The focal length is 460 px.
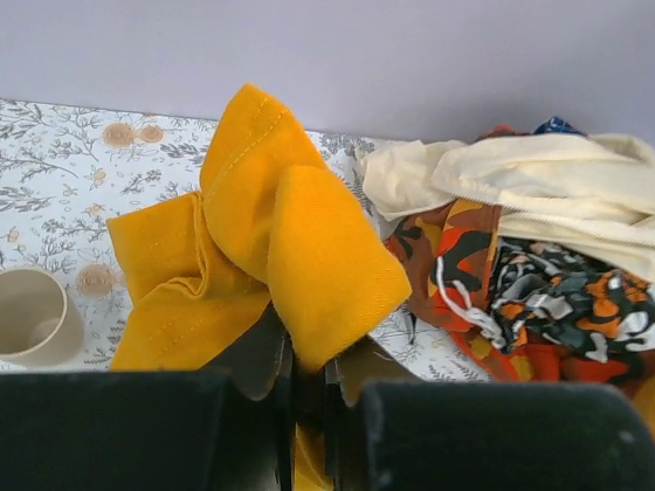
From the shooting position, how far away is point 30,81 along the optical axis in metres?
0.544

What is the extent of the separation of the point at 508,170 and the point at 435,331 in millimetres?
206

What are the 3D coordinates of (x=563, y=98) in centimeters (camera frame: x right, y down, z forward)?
(31.5, -19.6, 60.9)

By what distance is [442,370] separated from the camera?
0.534m

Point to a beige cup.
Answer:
(20,316)

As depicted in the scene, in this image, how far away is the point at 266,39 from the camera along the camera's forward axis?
19.75 inches

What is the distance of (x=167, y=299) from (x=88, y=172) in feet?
1.559

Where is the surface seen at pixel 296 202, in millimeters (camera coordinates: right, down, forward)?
(-8, -11, 113)

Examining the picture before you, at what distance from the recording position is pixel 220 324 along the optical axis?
14.9 cm

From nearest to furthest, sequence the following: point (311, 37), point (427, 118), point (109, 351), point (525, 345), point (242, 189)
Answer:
point (242, 189), point (109, 351), point (311, 37), point (525, 345), point (427, 118)

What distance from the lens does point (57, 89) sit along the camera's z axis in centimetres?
55.8

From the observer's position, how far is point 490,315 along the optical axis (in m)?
0.466

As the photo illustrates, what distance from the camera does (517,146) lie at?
0.482m

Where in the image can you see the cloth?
(274,244)

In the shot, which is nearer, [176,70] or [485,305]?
[485,305]

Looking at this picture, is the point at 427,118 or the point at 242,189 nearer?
the point at 242,189

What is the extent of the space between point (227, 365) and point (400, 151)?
51.0 centimetres

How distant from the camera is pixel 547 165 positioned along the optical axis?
18.63 inches

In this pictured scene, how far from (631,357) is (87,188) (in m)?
0.609
